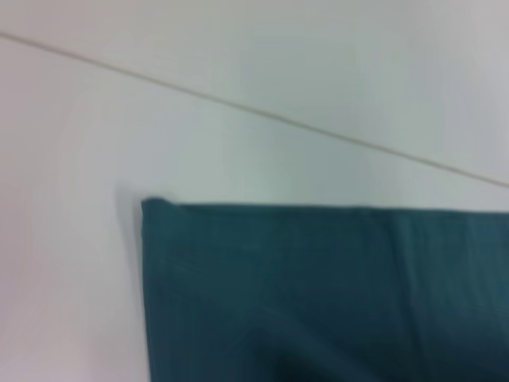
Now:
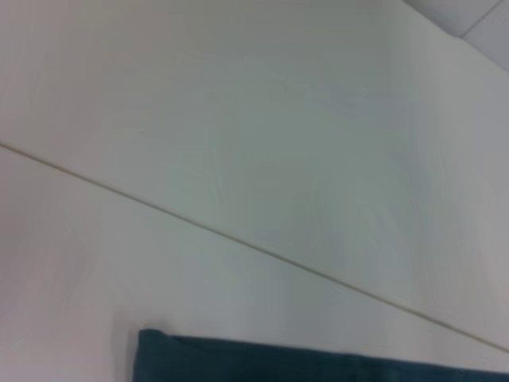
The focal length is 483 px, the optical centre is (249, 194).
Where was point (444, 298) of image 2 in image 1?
[455, 146]
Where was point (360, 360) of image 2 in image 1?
[371, 211]
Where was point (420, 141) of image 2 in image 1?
out of view
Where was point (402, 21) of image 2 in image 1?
out of view
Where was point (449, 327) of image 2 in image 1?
[462, 173]
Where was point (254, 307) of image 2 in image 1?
[258, 172]
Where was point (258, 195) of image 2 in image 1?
[250, 59]
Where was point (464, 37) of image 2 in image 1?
out of view
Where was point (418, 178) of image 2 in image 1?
[424, 26]
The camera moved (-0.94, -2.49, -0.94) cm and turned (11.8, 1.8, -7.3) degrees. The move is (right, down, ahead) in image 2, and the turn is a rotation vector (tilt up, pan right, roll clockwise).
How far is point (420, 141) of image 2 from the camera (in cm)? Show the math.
Same point in image 1: out of view, so can't triangulate
Depth ≈ 56.8 cm
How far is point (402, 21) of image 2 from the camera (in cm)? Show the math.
Same point in image 1: out of view, so can't triangulate
Depth ≈ 73.5 cm
